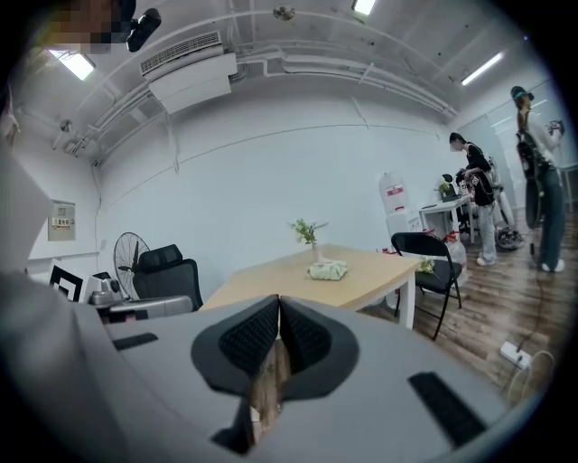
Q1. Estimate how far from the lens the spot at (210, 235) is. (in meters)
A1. 1.289 m

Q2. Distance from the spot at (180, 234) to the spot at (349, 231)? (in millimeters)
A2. 1842 mm

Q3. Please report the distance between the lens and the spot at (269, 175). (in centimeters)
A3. 135.6 cm

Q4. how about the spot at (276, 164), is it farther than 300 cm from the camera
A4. no

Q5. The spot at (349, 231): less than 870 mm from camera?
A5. no

